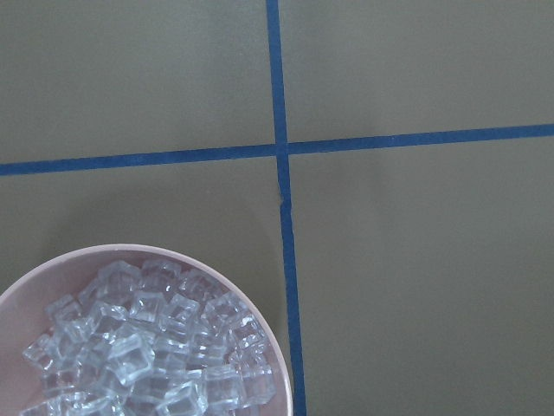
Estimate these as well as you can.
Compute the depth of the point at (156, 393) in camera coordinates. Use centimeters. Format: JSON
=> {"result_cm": 27.6}
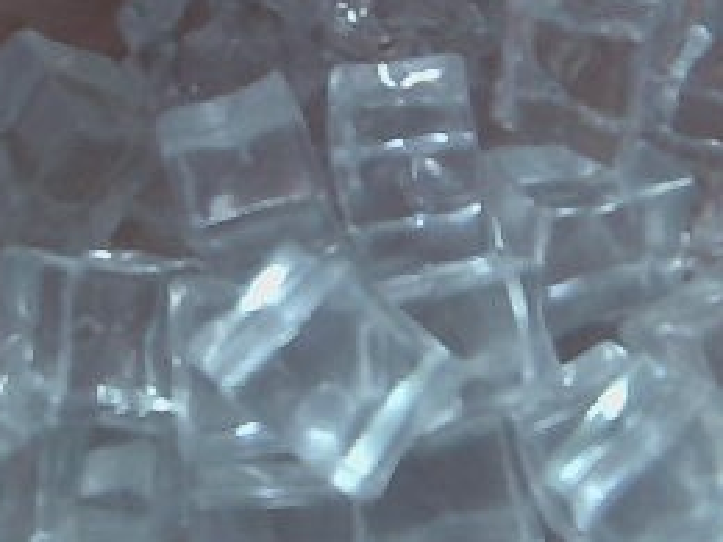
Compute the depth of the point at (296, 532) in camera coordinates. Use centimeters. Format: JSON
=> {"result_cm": 18.1}
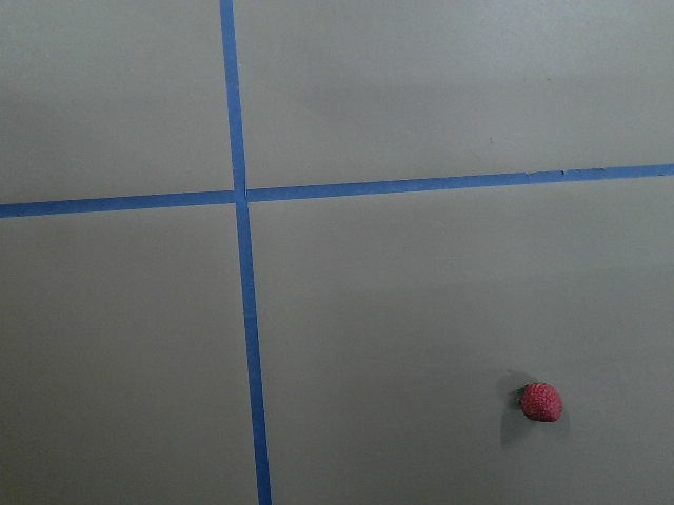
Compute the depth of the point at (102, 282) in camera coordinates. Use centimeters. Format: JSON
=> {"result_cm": 36.5}
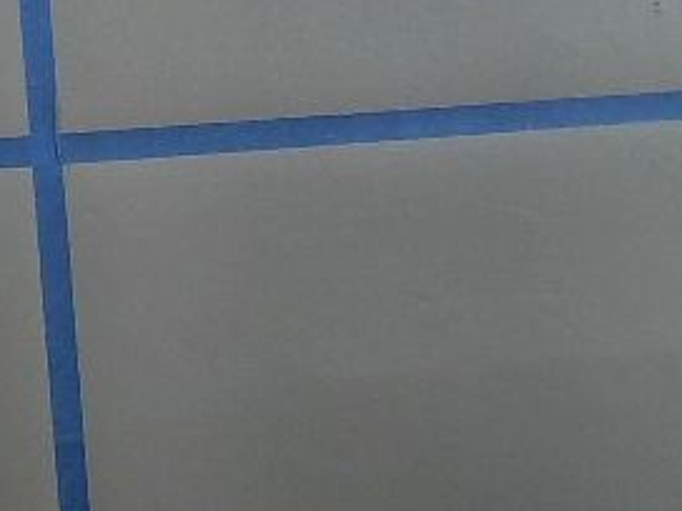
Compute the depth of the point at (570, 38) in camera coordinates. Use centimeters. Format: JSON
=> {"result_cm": 40.0}
